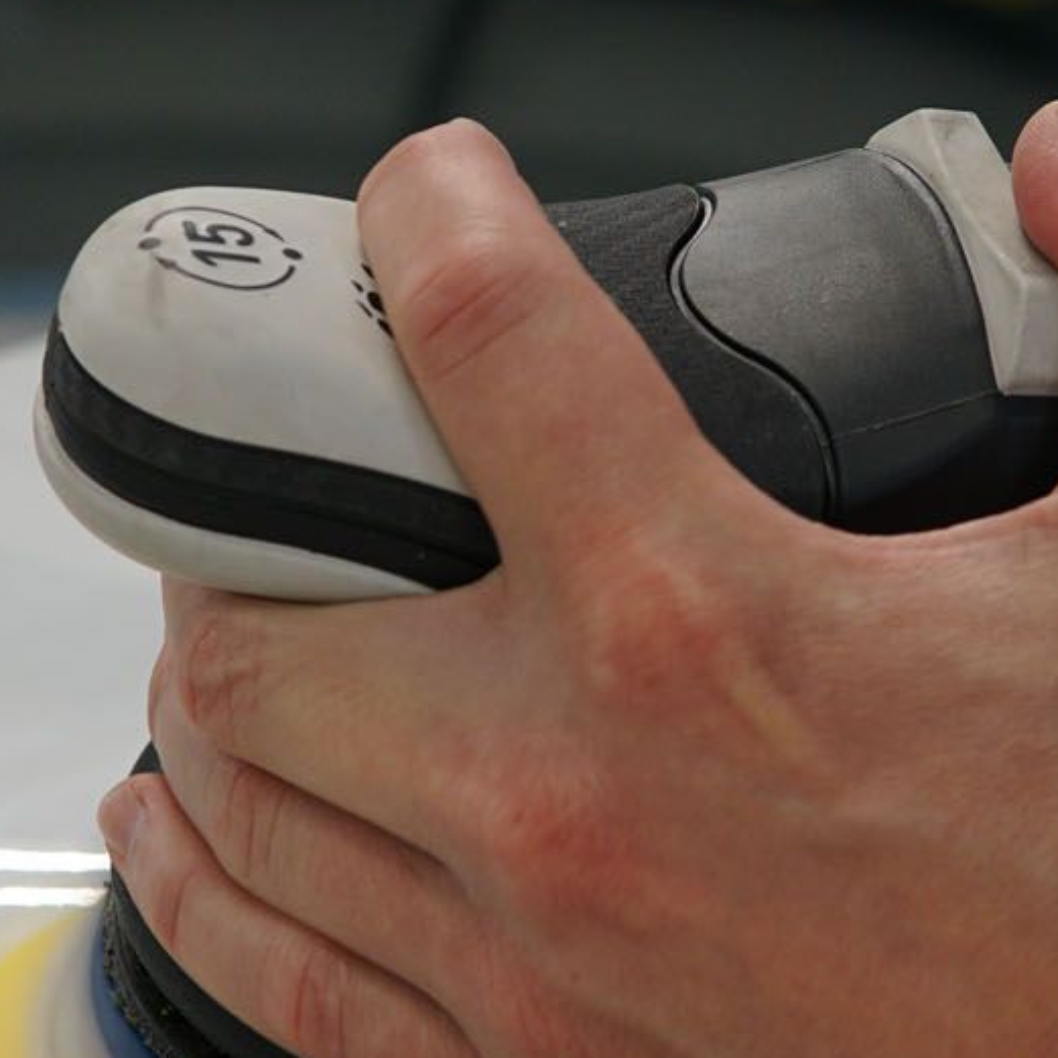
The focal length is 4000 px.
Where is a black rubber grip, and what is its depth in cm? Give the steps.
Position in the image: (265, 488)
Edges: (47, 409), (490, 561)
Span in the image = √((490 - 47)² + (561 - 409)²) = 468 px
True span ≈ 6.4 cm
Distance from the camera = focal length × true span / span in the image = 4000 × 6.4 / 468 = 54.7 cm
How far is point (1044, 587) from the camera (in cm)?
54.5
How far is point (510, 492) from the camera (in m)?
0.55
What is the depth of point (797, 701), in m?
0.53
